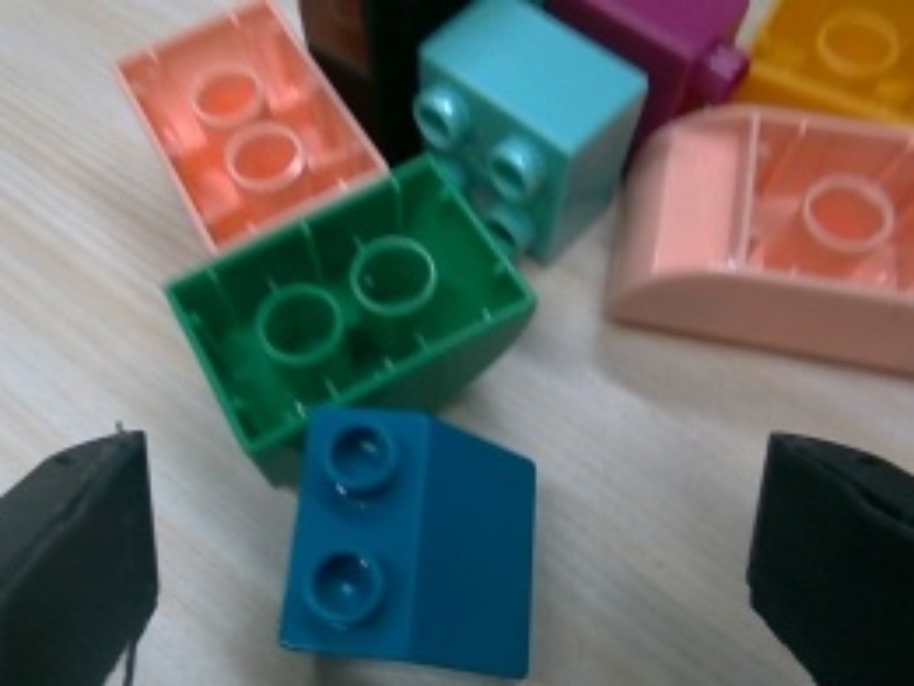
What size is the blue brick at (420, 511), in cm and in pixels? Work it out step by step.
Actual size ~ 3.1 cm
Edge pixels: (402, 660), (433, 417)
Apparent size = sqrt((433 - 402)**2 + (660 - 417)**2) = 245 px
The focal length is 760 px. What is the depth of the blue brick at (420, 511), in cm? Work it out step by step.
Depth = focal length * actual size / apparent size = 760 * 3.1 / 245 = 9.6 cm
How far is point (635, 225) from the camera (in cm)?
12.8
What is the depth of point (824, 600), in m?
0.080
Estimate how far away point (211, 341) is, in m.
0.117
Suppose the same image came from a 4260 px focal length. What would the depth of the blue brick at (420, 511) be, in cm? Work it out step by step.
Depth = focal length * actual size / apparent size = 4260 * 3.1 / 245 = 53.9 cm
